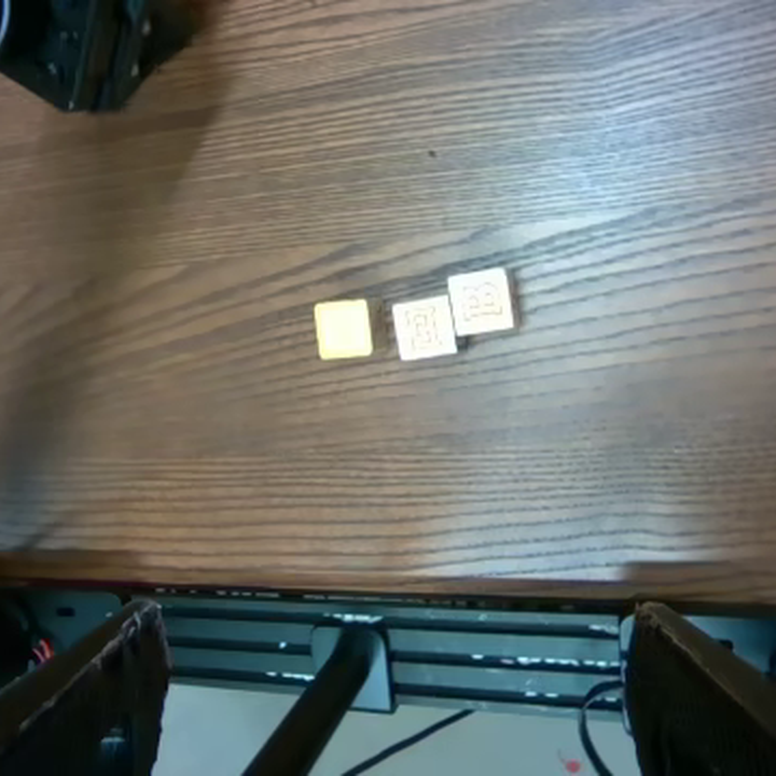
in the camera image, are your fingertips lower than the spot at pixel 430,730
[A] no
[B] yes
A

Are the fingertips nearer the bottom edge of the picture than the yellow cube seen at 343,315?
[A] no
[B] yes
B

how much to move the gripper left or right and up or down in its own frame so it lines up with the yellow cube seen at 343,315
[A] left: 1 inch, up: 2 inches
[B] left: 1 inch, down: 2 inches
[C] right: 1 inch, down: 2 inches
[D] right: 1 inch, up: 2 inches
B

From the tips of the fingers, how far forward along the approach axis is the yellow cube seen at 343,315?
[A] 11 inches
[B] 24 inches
A

